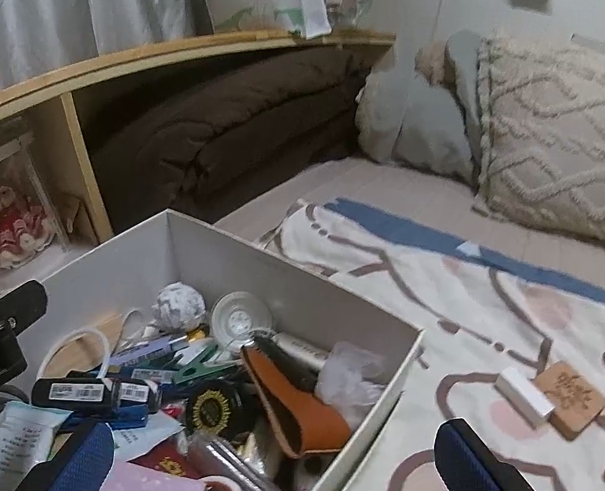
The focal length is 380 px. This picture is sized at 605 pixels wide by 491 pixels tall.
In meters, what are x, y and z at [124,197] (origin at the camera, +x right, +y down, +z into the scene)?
(-0.251, -0.077, 0.500)

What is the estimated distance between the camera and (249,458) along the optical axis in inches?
8.18

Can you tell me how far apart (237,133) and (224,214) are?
13.9 centimetres

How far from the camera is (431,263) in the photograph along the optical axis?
0.46 meters

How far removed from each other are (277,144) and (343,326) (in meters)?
0.46

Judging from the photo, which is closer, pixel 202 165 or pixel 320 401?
pixel 320 401

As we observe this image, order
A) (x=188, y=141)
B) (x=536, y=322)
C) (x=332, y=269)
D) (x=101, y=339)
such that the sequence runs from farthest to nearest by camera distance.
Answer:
(x=188, y=141) > (x=332, y=269) > (x=536, y=322) > (x=101, y=339)

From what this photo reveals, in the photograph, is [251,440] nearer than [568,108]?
Yes

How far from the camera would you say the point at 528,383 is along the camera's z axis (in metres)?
0.29

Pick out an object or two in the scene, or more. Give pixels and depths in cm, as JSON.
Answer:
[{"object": "patterned blanket", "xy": [458, 314], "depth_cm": 39.5}, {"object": "wooden tag", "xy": [570, 399], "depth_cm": 27.2}, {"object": "gold seal", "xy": [212, 407], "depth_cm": 22.6}]

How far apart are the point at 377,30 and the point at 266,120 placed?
78.1 centimetres

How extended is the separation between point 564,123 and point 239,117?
55.6 cm

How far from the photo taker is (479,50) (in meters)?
0.66

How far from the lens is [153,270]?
14.05 inches

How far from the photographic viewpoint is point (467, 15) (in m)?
0.92

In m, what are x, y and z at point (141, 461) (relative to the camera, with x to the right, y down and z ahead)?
(-0.100, 0.132, 0.193)

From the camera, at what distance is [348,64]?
2.503 ft

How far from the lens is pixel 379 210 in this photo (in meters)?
0.59
